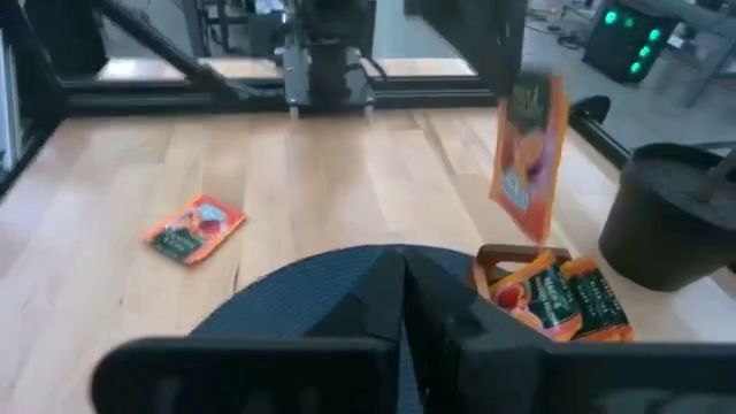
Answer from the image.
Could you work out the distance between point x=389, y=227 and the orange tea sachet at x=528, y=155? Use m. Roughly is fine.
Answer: 0.2 m
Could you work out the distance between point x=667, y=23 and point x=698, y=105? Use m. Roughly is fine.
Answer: 0.6 m
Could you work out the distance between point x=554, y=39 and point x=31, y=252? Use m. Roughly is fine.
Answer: 4.0 m
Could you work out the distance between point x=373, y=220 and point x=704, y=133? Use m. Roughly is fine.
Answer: 3.0 m
